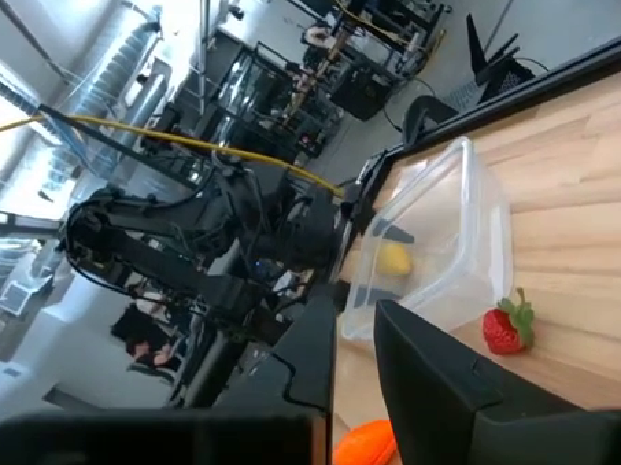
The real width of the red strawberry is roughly 37 mm.
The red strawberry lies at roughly 303 mm from the camera.
